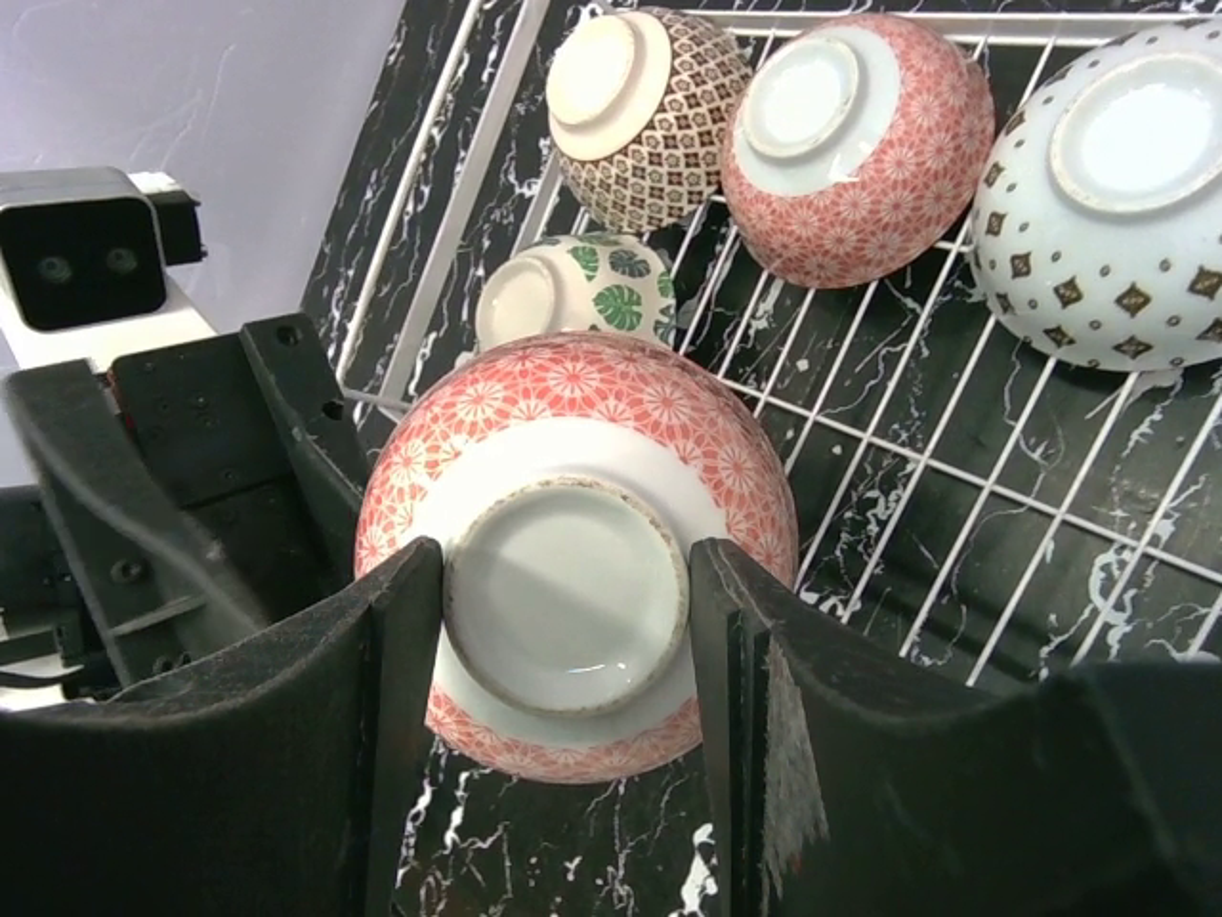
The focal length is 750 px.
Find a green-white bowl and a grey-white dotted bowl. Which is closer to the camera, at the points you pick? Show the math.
Green-white bowl: at (575, 287), depth ≈ 36.3 cm
Grey-white dotted bowl: at (1127, 191), depth ≈ 21.8 cm
Compare the depths: 21.8 < 36.3
Closer: grey-white dotted bowl
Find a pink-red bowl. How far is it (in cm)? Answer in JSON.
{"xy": [575, 430], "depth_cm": 15.3}
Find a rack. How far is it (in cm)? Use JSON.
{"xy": [955, 518], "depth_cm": 33.2}
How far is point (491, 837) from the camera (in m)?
0.475
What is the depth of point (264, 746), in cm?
6.7
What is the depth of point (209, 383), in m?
0.236
